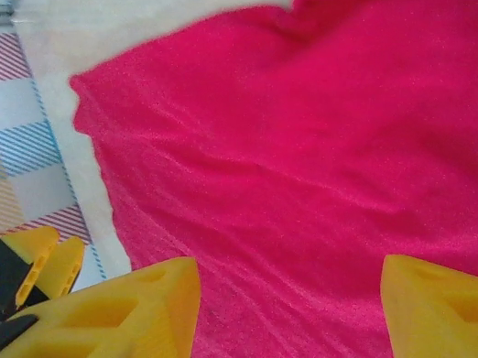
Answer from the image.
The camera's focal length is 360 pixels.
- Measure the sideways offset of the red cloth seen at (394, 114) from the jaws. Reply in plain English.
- 5.8 centimeters to the right to line up with the red cloth.
